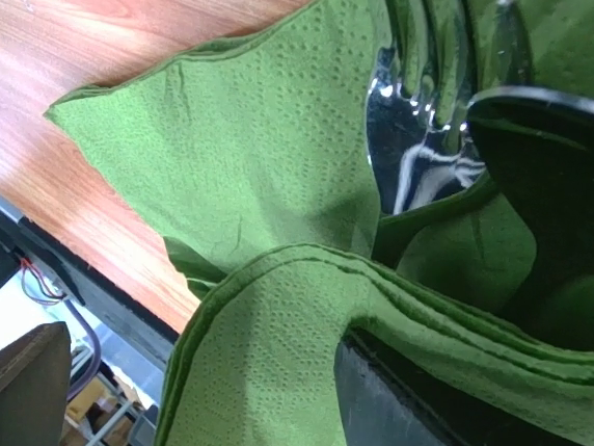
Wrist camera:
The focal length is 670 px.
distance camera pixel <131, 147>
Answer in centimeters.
18.0 centimeters

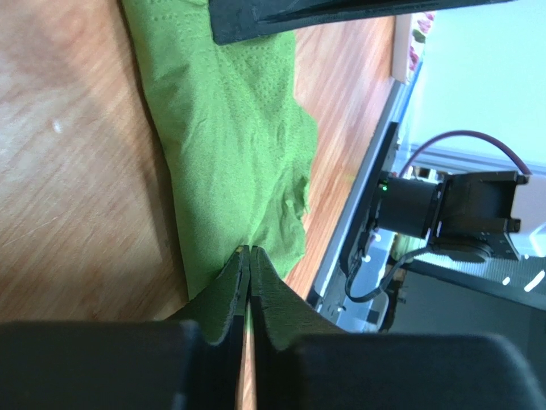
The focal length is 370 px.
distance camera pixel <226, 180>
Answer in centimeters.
12.0 centimeters

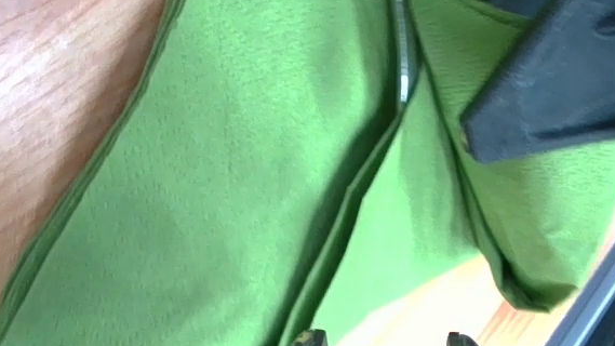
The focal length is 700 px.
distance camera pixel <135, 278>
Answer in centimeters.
14.7 centimeters

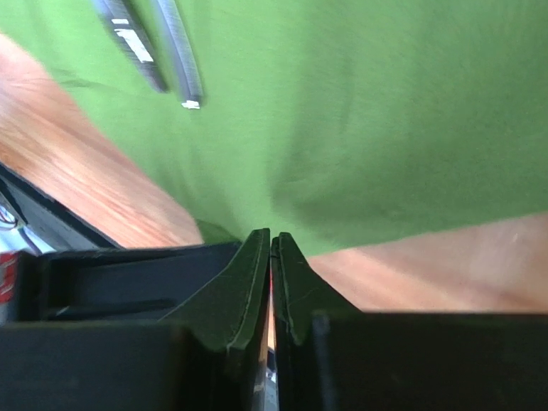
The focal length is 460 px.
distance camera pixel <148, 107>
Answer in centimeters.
17.2 centimeters

